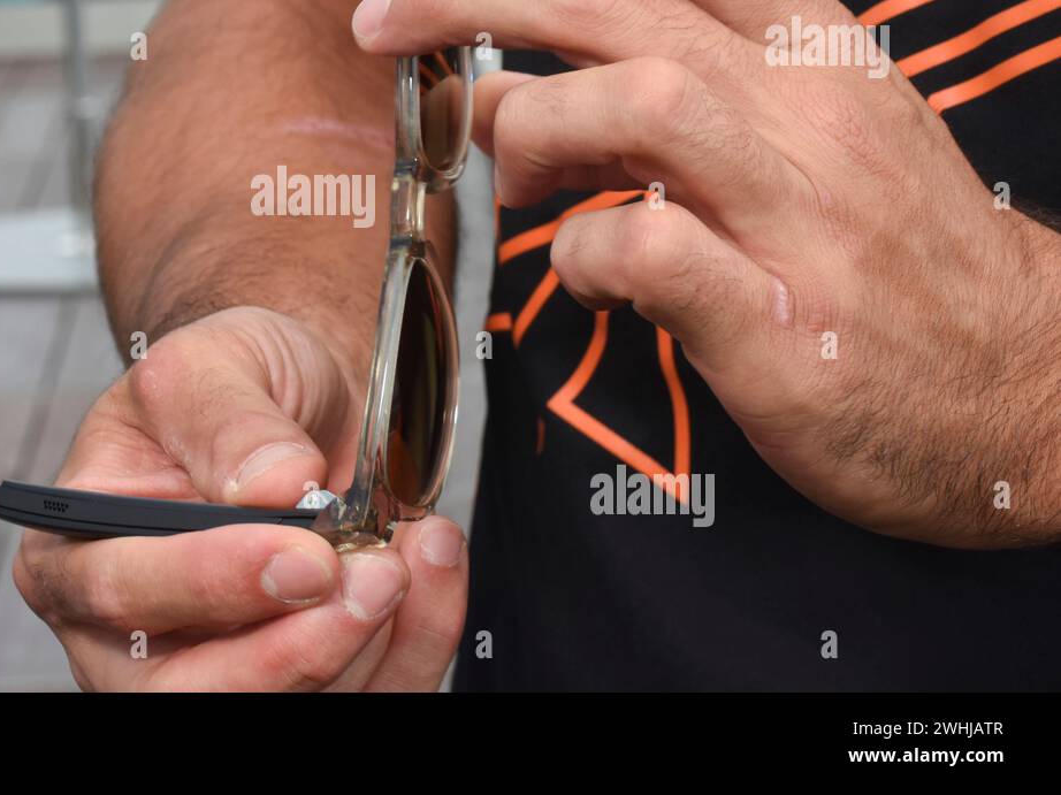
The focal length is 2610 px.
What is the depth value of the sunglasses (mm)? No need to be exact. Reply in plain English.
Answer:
Relative to the camera, the sunglasses sits at a depth of 556mm.
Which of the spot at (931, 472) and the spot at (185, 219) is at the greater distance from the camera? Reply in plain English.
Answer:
Between the spot at (185, 219) and the spot at (931, 472), the one that lies farther from the camera is the spot at (185, 219).
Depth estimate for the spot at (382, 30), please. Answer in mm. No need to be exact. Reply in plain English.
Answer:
The range from the camera to the spot at (382, 30) is 519mm.
